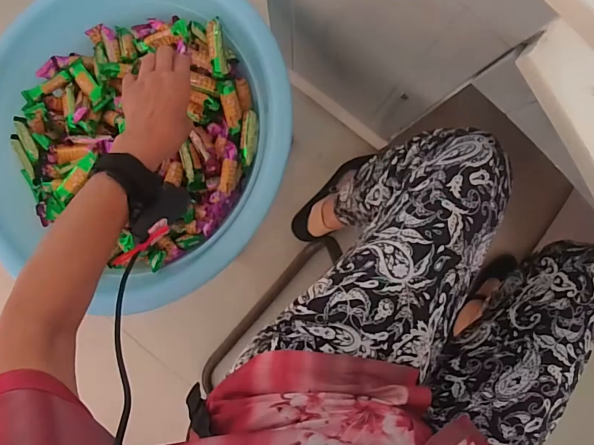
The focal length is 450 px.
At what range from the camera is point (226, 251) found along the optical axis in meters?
0.51

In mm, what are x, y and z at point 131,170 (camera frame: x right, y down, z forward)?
(-161, -51, 415)

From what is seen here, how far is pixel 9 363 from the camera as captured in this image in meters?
0.27

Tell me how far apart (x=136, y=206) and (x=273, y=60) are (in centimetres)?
22.7

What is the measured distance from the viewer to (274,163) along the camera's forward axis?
0.50m

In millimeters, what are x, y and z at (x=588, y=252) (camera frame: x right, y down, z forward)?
(384, 35, 501)

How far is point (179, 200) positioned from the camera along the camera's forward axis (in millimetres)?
444

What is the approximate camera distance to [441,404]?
488 mm

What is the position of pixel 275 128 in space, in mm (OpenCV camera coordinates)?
(-24, -106, 501)

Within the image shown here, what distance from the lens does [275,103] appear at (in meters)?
0.50

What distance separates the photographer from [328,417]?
39.2cm

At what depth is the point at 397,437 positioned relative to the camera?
38.3 cm

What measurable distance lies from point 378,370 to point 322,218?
43.4 centimetres

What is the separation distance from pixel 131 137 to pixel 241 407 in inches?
11.64

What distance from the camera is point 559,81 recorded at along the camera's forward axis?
284 mm

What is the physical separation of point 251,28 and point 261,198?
0.666 ft
